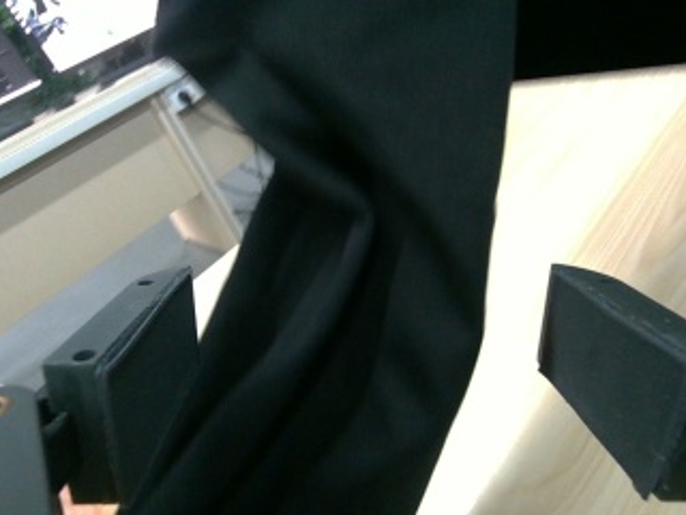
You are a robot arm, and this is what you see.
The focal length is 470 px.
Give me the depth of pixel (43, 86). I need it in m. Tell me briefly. Looks like 1.63m.
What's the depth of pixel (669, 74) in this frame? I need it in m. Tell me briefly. 0.44m from the camera.
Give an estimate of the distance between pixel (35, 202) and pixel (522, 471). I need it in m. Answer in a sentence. The distance is about 1.51m.
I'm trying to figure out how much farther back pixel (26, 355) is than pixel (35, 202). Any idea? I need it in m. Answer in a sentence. It's 0.56m farther away.
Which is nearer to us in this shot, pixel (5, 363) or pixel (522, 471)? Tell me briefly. Pixel (522, 471), by the look of it.
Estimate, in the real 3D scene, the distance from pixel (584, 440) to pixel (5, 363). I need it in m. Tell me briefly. About 2.28m.
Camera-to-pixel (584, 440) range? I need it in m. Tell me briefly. Somewhere near 0.21m.
